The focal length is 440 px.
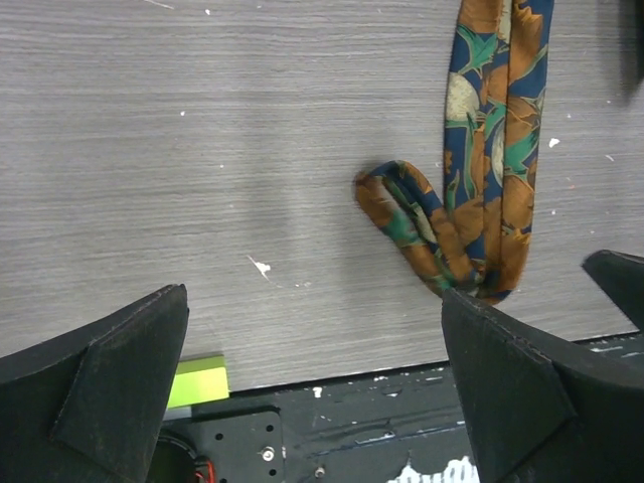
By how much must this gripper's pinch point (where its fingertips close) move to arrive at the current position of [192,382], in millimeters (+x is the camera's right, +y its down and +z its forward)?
(-92, 84, 166)

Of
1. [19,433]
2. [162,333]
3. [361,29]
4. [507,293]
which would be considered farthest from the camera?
[507,293]

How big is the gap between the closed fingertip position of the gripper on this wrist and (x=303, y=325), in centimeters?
21.2

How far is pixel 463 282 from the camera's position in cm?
36.0

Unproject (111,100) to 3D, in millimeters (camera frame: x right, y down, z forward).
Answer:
(-145, -97, 298)

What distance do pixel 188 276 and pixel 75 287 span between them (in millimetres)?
78

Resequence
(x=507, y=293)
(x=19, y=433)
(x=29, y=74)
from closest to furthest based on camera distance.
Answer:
(x=19, y=433) < (x=29, y=74) < (x=507, y=293)

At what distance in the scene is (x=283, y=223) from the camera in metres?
0.339

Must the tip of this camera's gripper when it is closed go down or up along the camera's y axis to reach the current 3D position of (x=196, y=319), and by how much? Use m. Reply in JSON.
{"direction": "down", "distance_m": 0.041}

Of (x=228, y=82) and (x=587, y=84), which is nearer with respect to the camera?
(x=228, y=82)

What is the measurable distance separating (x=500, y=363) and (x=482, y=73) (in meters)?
0.307

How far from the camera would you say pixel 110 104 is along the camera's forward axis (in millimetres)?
298

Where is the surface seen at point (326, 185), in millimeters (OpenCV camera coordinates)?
(4, -44, 343)

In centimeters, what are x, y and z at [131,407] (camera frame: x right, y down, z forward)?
(-4.7, 4.0, 10.5)

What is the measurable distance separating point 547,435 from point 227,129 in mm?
289

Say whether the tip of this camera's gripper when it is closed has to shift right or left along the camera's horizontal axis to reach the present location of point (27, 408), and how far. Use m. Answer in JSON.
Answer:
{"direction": "left", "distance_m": 0.044}

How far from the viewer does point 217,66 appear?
0.311 metres

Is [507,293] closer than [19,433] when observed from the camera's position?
No

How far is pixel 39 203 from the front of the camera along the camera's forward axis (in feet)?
0.971

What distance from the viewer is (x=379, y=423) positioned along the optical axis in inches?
15.17

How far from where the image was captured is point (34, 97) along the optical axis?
0.940 feet

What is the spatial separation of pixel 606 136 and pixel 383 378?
0.302 meters

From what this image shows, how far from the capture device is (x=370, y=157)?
34.9cm

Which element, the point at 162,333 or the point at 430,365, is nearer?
the point at 162,333

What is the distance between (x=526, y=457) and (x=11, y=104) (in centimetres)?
34.2

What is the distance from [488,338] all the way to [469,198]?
27.2cm

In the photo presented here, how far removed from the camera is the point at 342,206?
34.9cm
